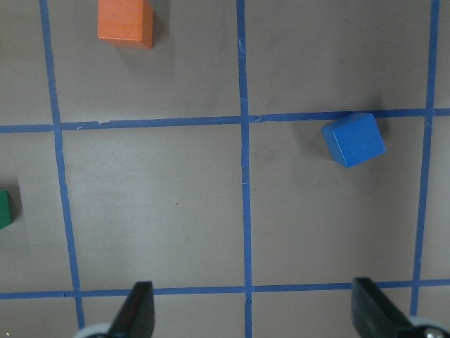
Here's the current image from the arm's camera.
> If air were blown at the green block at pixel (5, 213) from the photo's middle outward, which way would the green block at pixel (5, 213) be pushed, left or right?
left
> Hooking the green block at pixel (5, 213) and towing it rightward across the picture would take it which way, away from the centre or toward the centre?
toward the centre
